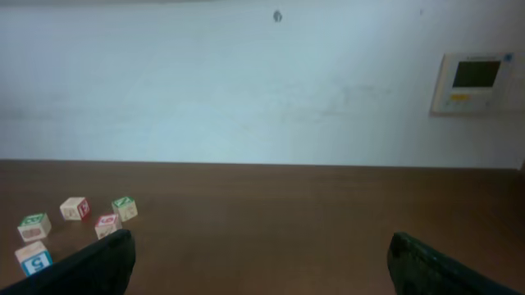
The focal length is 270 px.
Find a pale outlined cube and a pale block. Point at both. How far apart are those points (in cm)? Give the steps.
Pale outlined cube: at (35, 224), depth ≈ 42.8 cm
Pale block: at (125, 206), depth ≈ 47.2 cm
Offset in the image plane ≈ 12.6 cm
Depth offset = 47.2 - 42.8 = 4.4 cm
Straight-line distance = sqrt(offset in the image plane^2 + depth offset^2) = sqrt(12.6^2 + 4.4^2) = 13.3 cm
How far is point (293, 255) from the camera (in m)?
0.40
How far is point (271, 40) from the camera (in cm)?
55.6
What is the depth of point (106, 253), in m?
0.08
